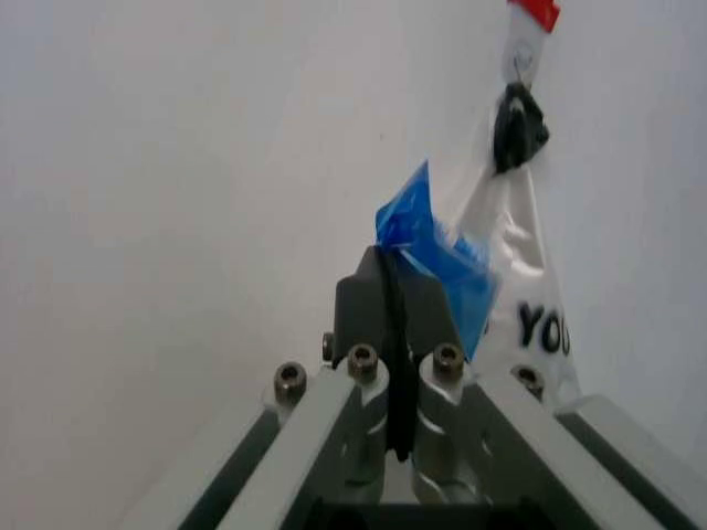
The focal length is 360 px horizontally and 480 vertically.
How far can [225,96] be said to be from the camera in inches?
12.12

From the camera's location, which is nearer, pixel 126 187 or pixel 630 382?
pixel 126 187

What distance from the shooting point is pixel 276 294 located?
1.126ft

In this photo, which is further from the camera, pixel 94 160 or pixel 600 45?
pixel 600 45

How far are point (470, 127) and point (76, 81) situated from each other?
13.62 inches

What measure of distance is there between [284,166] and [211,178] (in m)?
0.064

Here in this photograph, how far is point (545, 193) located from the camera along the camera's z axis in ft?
1.265

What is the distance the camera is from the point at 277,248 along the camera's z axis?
33.7 cm

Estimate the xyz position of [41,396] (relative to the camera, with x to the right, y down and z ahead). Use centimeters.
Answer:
(-27.4, 8.5, 31.4)

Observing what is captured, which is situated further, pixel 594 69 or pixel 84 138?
pixel 594 69

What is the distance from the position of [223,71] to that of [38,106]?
0.144 metres

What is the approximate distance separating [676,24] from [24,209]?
0.645 metres

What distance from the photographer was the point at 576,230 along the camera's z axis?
0.401 meters

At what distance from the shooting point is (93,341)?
31.6 cm

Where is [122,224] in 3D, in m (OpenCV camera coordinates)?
(-0.197, -0.028, 0.306)

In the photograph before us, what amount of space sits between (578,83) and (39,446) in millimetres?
585

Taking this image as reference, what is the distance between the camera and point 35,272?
0.298 m

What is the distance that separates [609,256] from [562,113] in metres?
0.142

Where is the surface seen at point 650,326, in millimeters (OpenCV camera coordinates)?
(372, 54, 445)

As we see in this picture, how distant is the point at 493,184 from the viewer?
0.360 meters

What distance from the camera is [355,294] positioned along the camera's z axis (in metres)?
0.111
